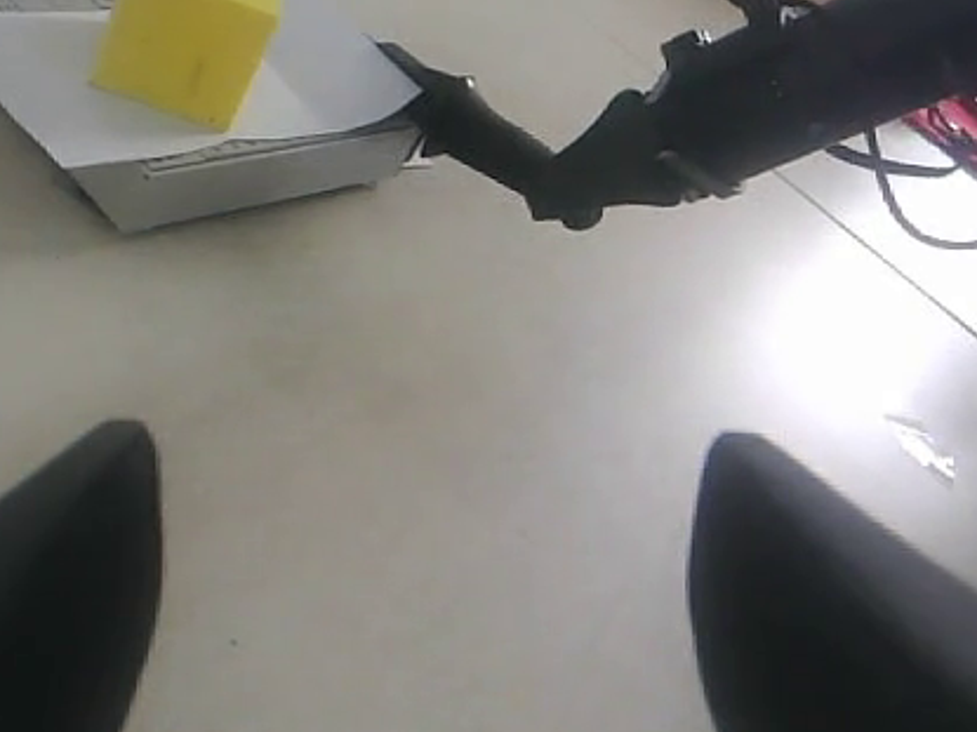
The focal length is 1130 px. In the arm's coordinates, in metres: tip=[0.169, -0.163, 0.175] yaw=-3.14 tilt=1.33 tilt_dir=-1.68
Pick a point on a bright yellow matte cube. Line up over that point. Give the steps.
Bright yellow matte cube: at (196, 15)
Spot straight below the gripper: below the image
Error right in the image ~ -0.042 m
Error up in the image ~ 0.346 m
Image right, in the arm's axes = (cos(yaw), sin(yaw)) = (cos(-3.14), sin(-3.14)) = (-1.000, -0.002)
Image up, in the arm's axes = (-sin(yaw), cos(yaw)) = (0.002, -1.000)
Move = error right * image right + error up * image up = -0.042 * (-1.000, -0.002) + 0.346 * (0.002, -1.000) = (0.043, -0.346) m
New position = tip + move = (0.169, -0.163) + (0.043, -0.346) = (0.212, -0.509) m
Length of the move = sqrt(0.043**2 + (-0.346)**2) = 0.349 m
Lined up already (within 0.02 m)? 0.349 >= 0.02, so no
